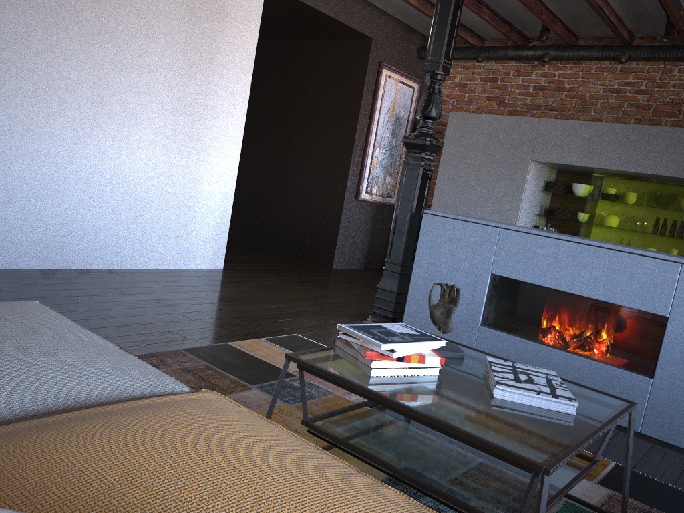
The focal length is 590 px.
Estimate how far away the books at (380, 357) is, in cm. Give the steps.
Edge pixels: (336, 346), (444, 362)
Real size ~ 32.2 cm
Apparent size = sqrt((444 - 336)**2 + (362 - 346)**2) = 109 px
Depth = focal length * real size / apparent size = 590 * 32.2 / 109 = 174.3 cm
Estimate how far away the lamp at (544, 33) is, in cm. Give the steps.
Edge pixels: (546, 26), (539, 43)
Real size ~ 16.9 cm
Apparent size = sqrt((546 - 539)**2 + (43 - 26)**2) = 18 px
Depth = focal length * real size / apparent size = 590 * 16.9 / 18 = 553.9 cm
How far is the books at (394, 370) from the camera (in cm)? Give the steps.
Edge pixels: (335, 352), (438, 372)
Real size ~ 31.2 cm
Apparent size = sqrt((438 - 335)**2 + (372 - 352)**2) = 105 px
Depth = focal length * real size / apparent size = 590 * 31.2 / 105 = 175.3 cm
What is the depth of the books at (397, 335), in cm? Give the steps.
Edge pixels: (337, 324), (445, 343)
Real size ~ 32.0 cm
Apparent size = sqrt((445 - 337)**2 + (343 - 324)**2) = 110 px
Depth = focal length * real size / apparent size = 590 * 32.0 / 110 = 171.6 cm
